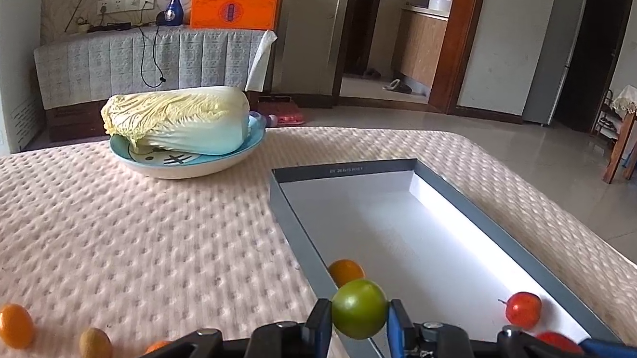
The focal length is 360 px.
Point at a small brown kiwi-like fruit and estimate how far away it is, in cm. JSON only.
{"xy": [94, 342], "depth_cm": 16.8}
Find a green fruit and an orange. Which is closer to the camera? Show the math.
Green fruit: at (359, 303), depth ≈ 14.4 cm
Orange: at (343, 271), depth ≈ 24.8 cm
Compare the depths: 14.4 < 24.8
Closer to the camera: green fruit
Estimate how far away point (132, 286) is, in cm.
23.3
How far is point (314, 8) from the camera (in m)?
1.816
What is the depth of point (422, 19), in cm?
289.8
